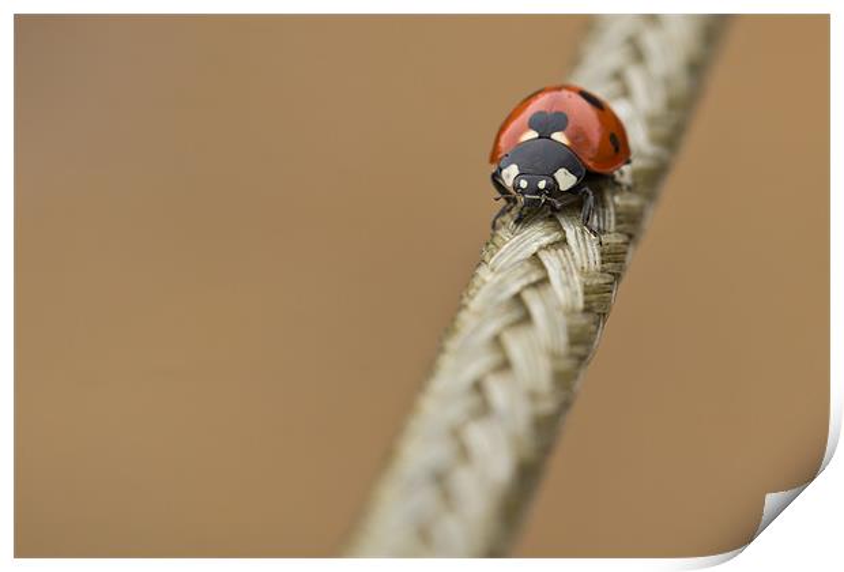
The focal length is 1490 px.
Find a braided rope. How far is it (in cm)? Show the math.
Pixel: (534, 315)
Edges: (415, 552), (685, 17)
Size in pixels = √((685 - 415)² + (552 - 17)²) = 599 px
Real size ≈ 2.1 cm
Depth = focal length · real size / size in pixels = 1490 · 2.1 / 599 = 5.2 cm
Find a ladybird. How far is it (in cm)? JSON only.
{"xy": [557, 151], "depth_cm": 6.7}
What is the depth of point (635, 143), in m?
0.066
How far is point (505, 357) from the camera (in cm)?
5.2
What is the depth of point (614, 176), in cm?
6.6
